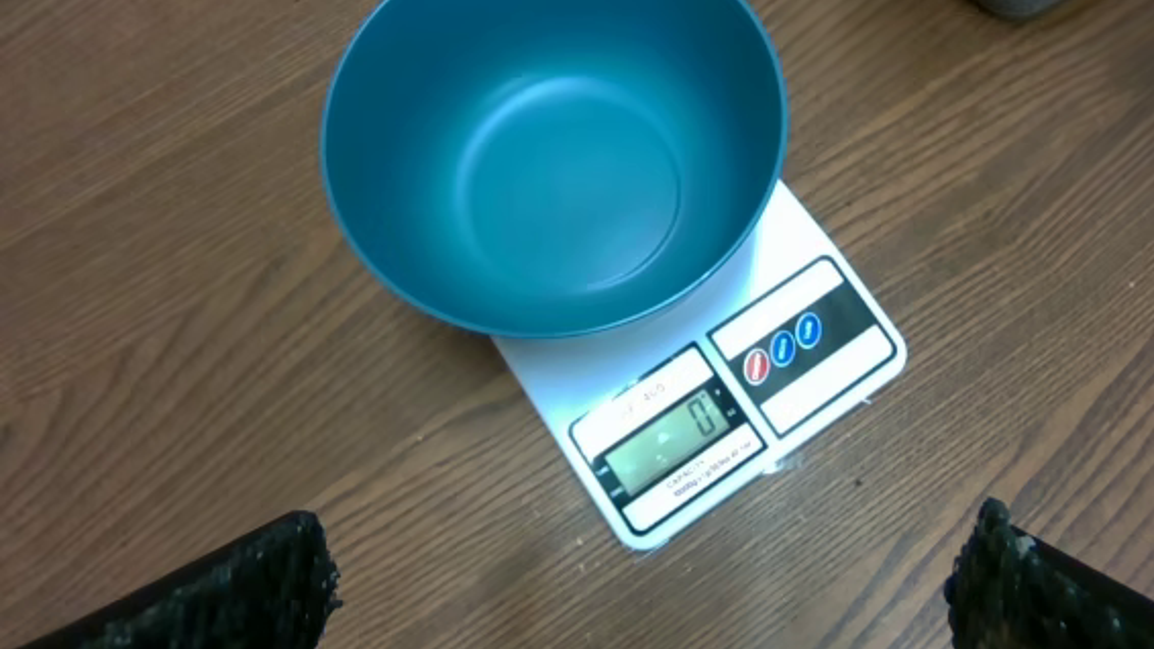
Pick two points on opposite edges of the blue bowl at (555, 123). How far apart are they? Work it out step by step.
True span: about 16.6 cm
Opposite edges: (323, 141), (783, 141)
Span in pixels = 783 - 323 = 460 px
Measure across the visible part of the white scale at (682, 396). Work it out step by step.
True span: about 15.3 cm
Opposite edges: (562, 452), (849, 268)
Span in pixels = sqrt((849 - 562)^2 + (452 - 268)^2) = 341 px
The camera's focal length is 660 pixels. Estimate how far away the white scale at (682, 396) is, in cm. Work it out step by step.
Depth = focal length * true span / span in pixels = 660 * 15.3 / 341 = 29.6 cm
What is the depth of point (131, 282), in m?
0.335
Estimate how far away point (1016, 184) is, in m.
0.334
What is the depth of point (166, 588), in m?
0.068
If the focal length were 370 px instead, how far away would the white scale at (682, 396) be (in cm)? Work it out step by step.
Depth = focal length * true span / span in pixels = 370 * 15.3 / 341 = 16.6 cm
